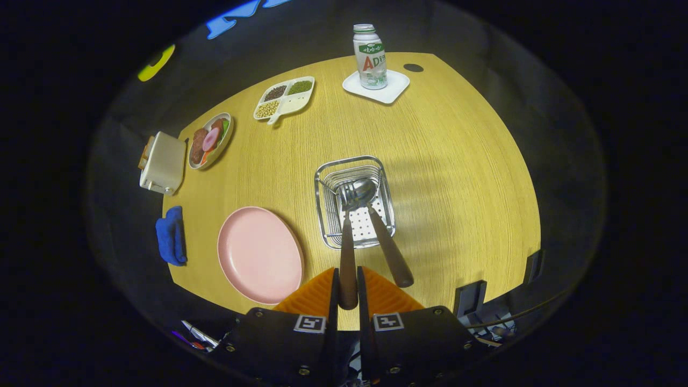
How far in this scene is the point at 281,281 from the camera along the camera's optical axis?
0.247 m

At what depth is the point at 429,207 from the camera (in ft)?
0.799

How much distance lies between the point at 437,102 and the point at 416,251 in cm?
35.1

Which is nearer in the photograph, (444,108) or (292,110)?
(444,108)

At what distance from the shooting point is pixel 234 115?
1.288ft

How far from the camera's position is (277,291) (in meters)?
0.242

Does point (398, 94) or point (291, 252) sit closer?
point (291, 252)

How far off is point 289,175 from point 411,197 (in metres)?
0.215

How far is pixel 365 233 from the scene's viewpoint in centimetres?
24.9

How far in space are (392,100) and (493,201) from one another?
29.5 cm

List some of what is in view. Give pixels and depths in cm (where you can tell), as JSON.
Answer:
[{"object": "fork", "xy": [347, 252]}, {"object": "pink plate", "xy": [260, 255], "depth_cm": 26.6}, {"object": "spoon", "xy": [389, 250]}, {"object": "white coaster", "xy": [395, 86], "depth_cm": 30.8}, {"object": "wire cutlery holder", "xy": [328, 215]}, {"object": "blue cloth", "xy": [171, 235]}]

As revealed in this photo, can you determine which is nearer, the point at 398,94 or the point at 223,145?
the point at 398,94

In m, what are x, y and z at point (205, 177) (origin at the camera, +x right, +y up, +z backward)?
(-0.392, 0.062, -0.346)

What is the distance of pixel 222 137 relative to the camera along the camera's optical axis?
0.333 metres

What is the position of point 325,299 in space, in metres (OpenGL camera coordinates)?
(-0.015, -0.074, -0.091)

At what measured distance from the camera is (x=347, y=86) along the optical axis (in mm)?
325

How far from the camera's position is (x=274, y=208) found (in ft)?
0.956

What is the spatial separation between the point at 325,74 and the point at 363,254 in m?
0.519
